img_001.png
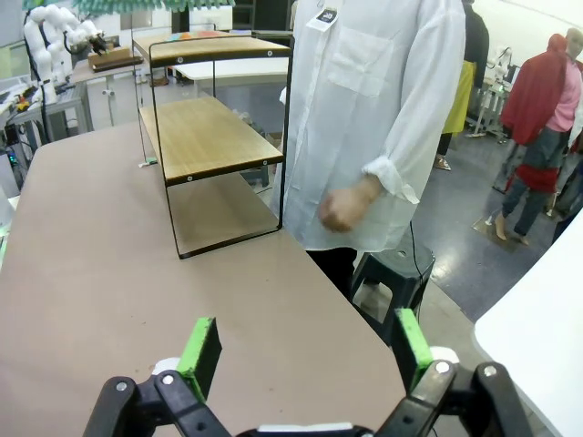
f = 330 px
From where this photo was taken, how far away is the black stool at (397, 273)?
121.0cm
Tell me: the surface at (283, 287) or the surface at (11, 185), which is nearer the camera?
the surface at (283, 287)
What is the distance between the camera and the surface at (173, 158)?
52.2cm
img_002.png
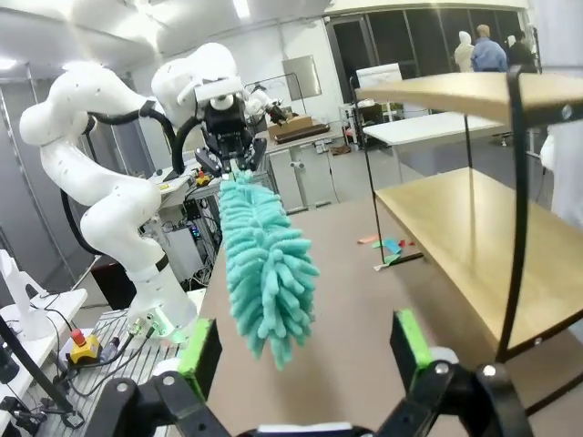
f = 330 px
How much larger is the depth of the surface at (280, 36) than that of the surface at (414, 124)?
347.0cm
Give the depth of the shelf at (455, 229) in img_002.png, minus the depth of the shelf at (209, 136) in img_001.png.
-21.1cm
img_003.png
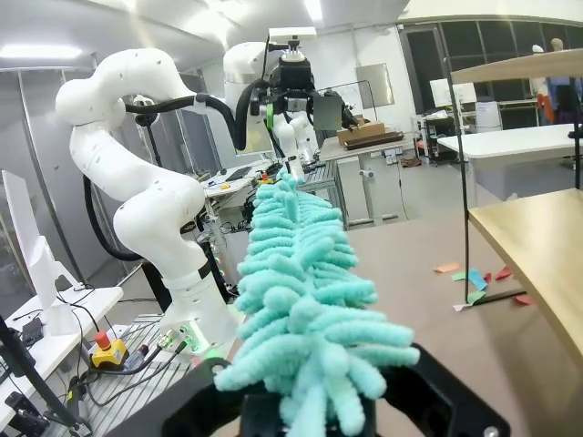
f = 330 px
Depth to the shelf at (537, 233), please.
29.4cm
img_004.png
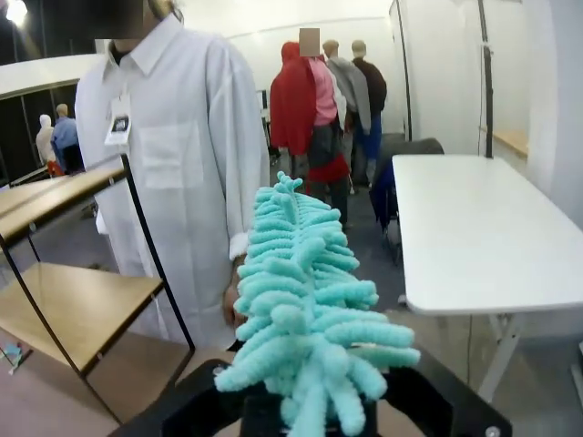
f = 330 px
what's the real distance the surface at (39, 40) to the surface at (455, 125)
738.8cm
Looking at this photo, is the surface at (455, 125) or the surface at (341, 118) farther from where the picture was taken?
the surface at (455, 125)
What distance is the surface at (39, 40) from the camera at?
434.9cm
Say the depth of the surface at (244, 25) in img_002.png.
507.4cm
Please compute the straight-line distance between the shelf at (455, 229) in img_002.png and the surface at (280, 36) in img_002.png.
613.8cm
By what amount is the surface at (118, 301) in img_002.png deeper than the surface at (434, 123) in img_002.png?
32.0cm
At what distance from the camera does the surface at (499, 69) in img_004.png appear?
260.6cm
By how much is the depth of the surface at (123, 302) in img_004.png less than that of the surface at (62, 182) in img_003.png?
240.1cm
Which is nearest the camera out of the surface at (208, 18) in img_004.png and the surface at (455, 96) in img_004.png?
the surface at (455, 96) in img_004.png
